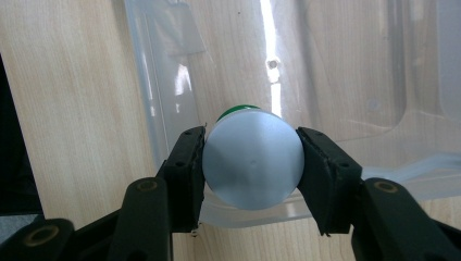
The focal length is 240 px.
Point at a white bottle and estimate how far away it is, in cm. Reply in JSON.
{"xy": [252, 163], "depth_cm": 8.8}
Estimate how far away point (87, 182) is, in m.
0.20
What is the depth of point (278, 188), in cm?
9.0
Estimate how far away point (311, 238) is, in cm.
21.2
